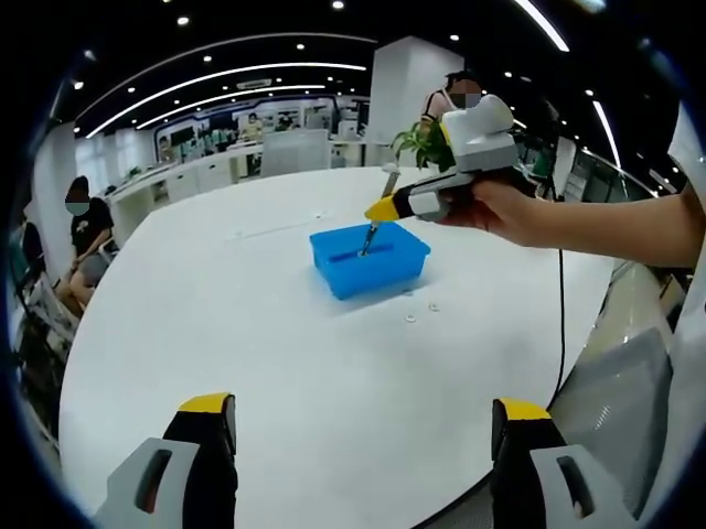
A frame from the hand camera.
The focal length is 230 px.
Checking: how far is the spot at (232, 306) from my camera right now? 31.4 centimeters
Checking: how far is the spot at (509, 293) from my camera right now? 37.7 centimeters
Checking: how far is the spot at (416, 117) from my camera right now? 210.4 centimeters
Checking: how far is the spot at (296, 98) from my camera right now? 410.6 centimeters
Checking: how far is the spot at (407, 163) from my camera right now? 208.3 centimeters
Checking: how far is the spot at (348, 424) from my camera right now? 20.3 centimeters
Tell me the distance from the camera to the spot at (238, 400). 20.7 centimeters
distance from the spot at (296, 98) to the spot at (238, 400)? 620.1 centimeters
